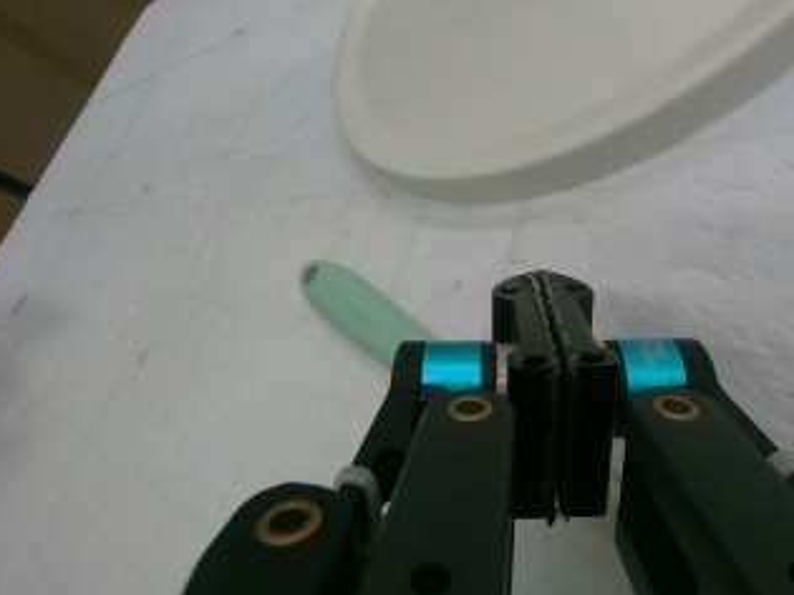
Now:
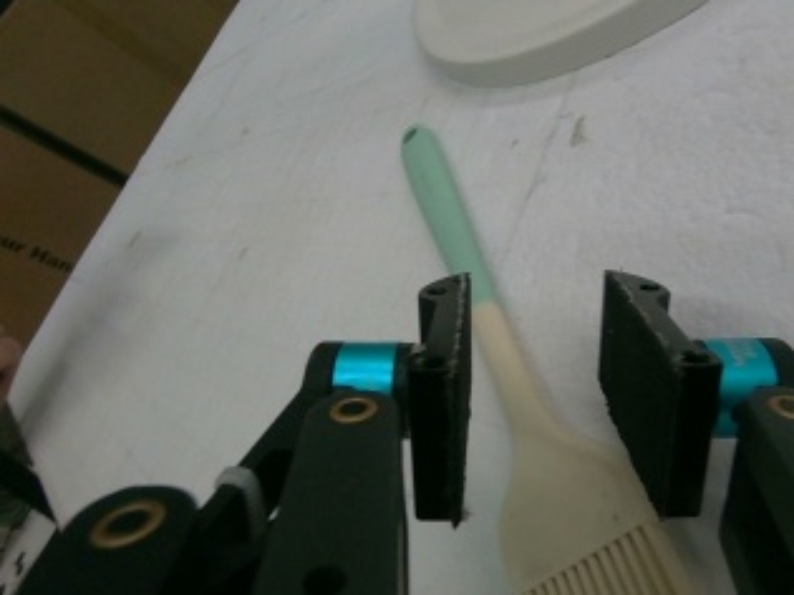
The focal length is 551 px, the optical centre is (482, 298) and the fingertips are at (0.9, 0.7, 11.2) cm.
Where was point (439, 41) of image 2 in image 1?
[365, 135]
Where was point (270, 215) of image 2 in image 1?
[174, 312]
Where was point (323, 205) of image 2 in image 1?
[234, 314]
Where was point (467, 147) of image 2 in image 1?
[401, 276]
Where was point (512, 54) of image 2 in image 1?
[451, 174]
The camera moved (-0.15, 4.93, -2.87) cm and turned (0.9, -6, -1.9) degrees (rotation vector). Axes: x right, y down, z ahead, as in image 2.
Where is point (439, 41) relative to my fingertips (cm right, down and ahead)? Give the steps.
Same point in image 1: (365, 135)
Lens distortion: small
Without the rotation = (365, 135) rotated by (-0.9, 6, 1.9) degrees = (430, 144)
Parallax in y = 144 - 41 = 103 px
Pixels from centre = 144 - 298 = -154 px
Depth = (focal length * move down - pixels from centre * move ahead) / parallax = (551 * 4.93 - (-154) * (-2.87)) / 103 = (2716.43 - 441.98) / 103 = 2274.45 / 103 = 22.1 cm
Right of the camera = (x - centre x) * depth / focal length = (439 - 482) * 22.1 / 551 = -1.7 cm
Down from the camera = (y - centre y) * depth / focal length = (41 - 298) * 22.1 / 551 = -10.3 cm
From the fingertips = (right, down, depth) - fingertips = (-1.7, -10.3, 22.1) - (0.9, 0.7, 11.2) = (-2.6, -11.0, 10.9) cm
Between the fingers? no
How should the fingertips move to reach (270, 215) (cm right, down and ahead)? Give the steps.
Same point in image 1: (174, 312)
Lens distortion: small
Without the rotation = (174, 312) rotated by (-0.9, 6, 1.9) degrees = (245, 311)
Parallax in y = 311 - 215 = 96 px
Pixels from centre = 311 - 298 = 13 px
Depth = (focal length * move down - pixels from centre * move ahead) / parallax = (551 * 4.93 - 13 * (-2.87)) / 96 = (2716.43 - (-37.31)) / 96 = 2753.74 / 96 = 28.7 cm
Right of the camera = (x - centre x) * depth / focal length = (270 - 482) * 28.7 / 551 = -11.0 cm
Down from the camera = (y - centre y) * depth / focal length = (215 - 298) * 28.7 / 551 = -4.3 cm
From the fingertips = (right, down, depth) - fingertips = (-11.0, -4.3, 28.7) - (0.9, 0.7, 11.2) = (-11.9, -5.0, 17.5) cm
Between the fingers? no
